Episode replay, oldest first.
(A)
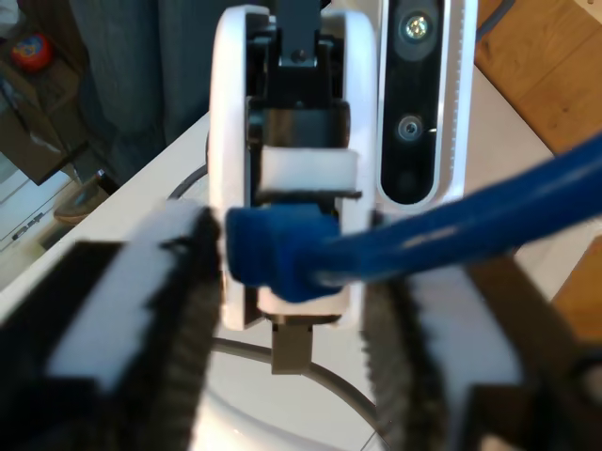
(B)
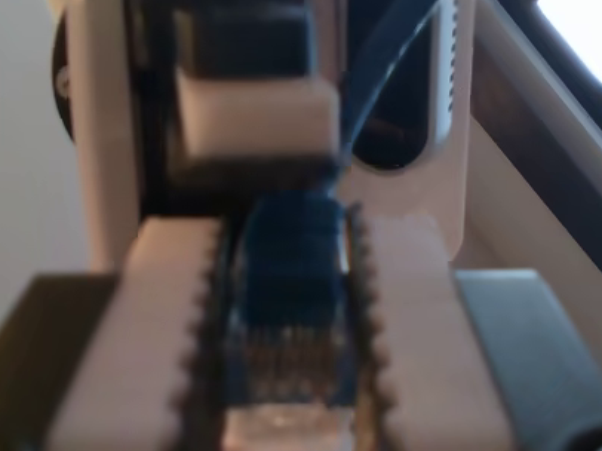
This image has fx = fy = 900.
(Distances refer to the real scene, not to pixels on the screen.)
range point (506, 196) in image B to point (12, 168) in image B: 170 cm
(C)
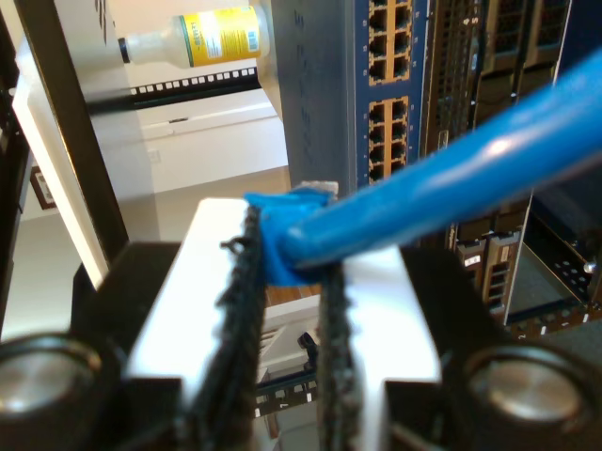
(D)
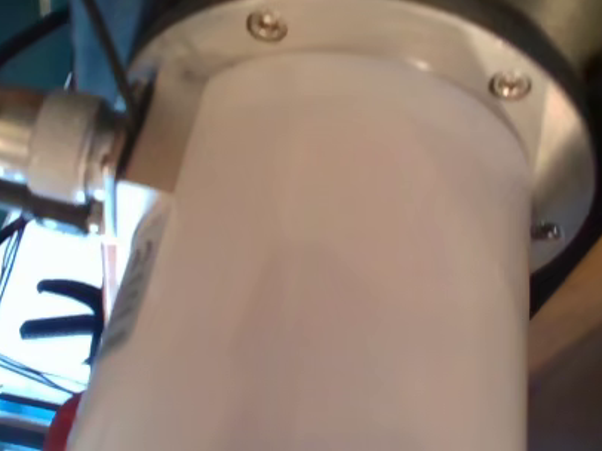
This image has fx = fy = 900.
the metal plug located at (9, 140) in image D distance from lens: 20 cm
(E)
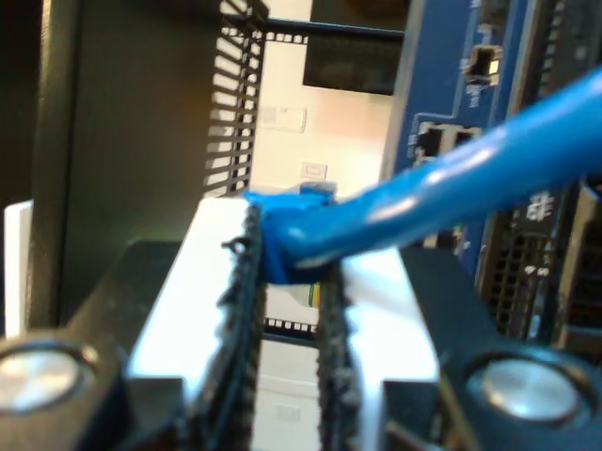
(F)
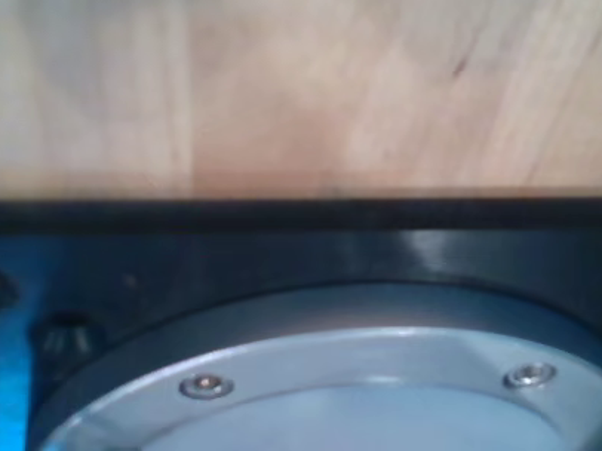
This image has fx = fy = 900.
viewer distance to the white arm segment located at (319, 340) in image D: 15 cm
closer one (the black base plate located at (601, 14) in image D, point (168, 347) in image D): point (168, 347) in image D
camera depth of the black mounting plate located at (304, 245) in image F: 13 cm
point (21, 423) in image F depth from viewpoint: 16 cm
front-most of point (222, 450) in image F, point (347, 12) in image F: point (347, 12) in image F
